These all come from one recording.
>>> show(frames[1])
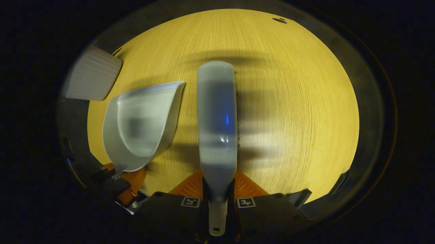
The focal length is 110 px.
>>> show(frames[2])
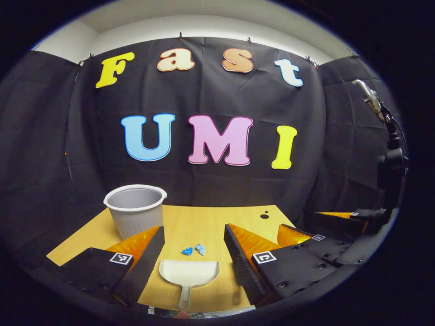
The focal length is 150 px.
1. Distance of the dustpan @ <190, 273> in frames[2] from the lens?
32.3 centimeters
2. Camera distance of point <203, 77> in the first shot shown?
9.8 centimeters
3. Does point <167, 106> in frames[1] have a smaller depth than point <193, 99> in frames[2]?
Yes
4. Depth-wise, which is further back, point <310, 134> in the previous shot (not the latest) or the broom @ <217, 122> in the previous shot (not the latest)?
Point <310, 134> in the previous shot (not the latest)
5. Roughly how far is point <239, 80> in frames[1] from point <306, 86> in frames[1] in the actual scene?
11.4 centimeters
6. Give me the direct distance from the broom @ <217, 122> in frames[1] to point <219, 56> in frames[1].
13.4 centimeters
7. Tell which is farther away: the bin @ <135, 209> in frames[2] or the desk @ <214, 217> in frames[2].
The desk
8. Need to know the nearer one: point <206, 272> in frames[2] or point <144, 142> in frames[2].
Point <206, 272> in frames[2]
